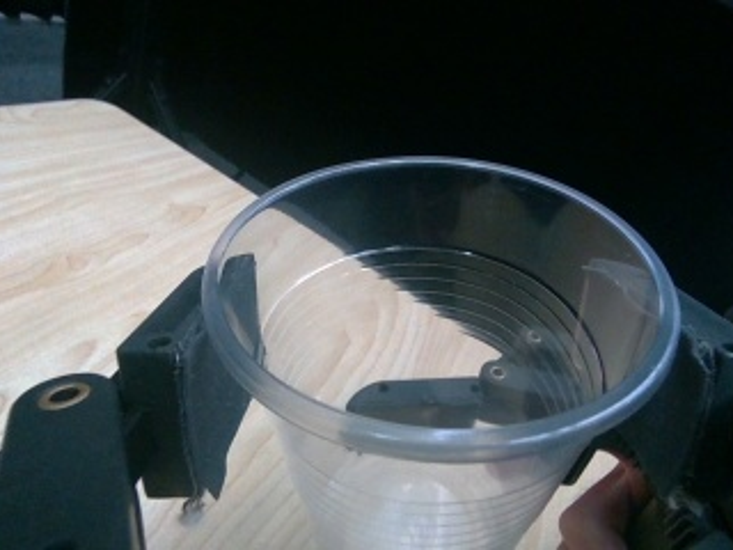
Between the point at (605, 168) and the point at (124, 358), the object deeper in the scene is the point at (605, 168).
The distance between the lens and the point at (182, 21) is 1202 mm.
The point at (303, 246) lies at roughly 103 mm from the camera.
The point at (99, 397) is at a depth of 66 mm.
Of the pair the point at (161, 276) and the point at (35, 321), the one farther out is the point at (161, 276).
